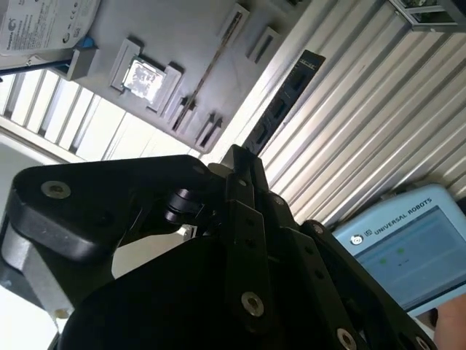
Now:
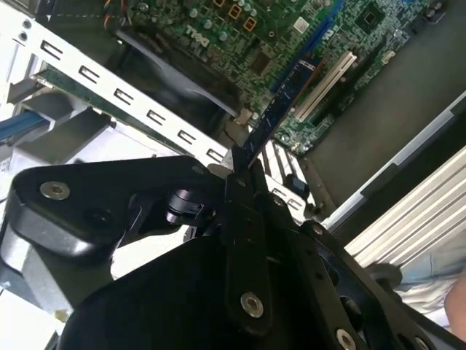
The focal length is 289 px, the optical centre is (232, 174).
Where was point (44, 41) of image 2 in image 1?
out of view
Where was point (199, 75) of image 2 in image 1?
out of view
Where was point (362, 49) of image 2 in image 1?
out of view
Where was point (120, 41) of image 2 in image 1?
out of view
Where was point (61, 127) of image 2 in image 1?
out of view
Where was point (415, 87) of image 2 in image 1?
out of view
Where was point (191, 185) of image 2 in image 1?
on the gripper
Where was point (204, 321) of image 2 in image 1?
on the gripper
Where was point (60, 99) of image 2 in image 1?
out of view
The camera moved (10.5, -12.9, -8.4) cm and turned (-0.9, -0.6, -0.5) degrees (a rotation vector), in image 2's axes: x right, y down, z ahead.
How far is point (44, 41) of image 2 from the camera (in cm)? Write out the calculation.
Same point in image 1: out of view, so can't triangulate
Estimated depth: about 15.7 cm
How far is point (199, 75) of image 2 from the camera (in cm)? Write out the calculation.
Same point in image 1: out of view, so can't triangulate
Estimated depth: about 22.4 cm
